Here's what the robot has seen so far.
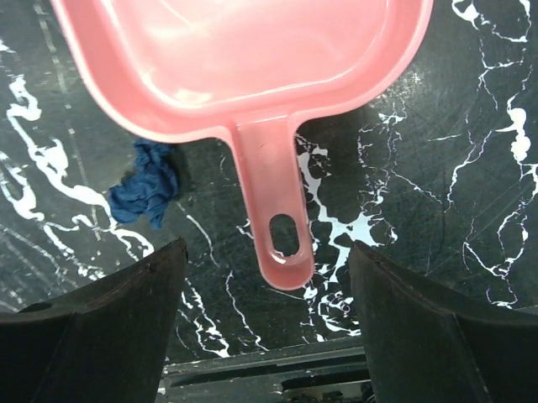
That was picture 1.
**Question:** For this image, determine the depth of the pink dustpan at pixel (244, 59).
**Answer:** around 153 millimetres

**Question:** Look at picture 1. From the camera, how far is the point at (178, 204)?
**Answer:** around 201 millimetres

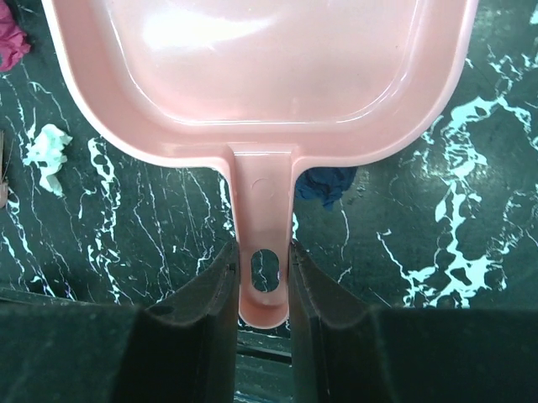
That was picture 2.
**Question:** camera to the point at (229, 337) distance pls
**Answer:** around 86 millimetres

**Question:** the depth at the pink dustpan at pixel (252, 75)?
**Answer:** around 139 millimetres

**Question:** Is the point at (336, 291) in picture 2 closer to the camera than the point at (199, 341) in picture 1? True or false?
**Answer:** true

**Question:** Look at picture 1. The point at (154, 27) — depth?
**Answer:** around 149 millimetres

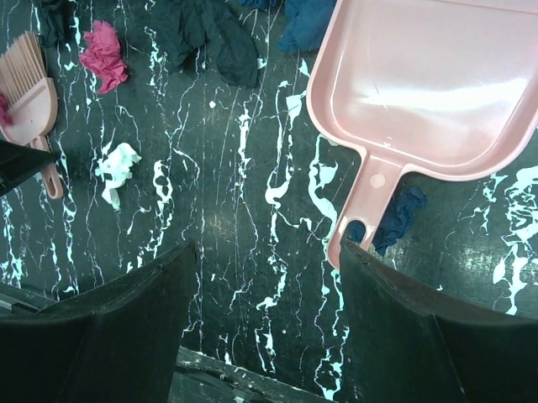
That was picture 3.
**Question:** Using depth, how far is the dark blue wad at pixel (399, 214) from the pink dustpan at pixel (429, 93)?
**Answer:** around 85 millimetres

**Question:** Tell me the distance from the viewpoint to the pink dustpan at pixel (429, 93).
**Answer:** around 224 millimetres

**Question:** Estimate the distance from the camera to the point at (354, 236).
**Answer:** around 221 millimetres

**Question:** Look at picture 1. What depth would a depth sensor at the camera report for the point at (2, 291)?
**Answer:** around 262 millimetres

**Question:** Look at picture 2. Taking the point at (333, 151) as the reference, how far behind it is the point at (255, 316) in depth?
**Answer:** around 24 millimetres

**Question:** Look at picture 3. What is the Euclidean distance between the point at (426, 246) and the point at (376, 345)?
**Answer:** around 168 millimetres

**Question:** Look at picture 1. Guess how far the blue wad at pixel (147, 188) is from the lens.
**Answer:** around 178 millimetres

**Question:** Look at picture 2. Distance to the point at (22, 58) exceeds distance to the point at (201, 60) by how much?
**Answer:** around 166 millimetres

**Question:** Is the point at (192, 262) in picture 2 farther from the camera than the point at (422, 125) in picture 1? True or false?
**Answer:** true

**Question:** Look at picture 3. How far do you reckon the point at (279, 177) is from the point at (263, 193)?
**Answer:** around 22 millimetres

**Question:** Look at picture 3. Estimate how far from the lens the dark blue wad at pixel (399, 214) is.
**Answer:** around 231 millimetres

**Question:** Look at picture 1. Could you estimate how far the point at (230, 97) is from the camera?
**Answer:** around 163 millimetres

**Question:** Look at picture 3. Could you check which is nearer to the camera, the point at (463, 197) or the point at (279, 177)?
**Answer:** the point at (463, 197)

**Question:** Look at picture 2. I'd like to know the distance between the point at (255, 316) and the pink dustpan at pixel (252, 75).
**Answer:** around 105 millimetres

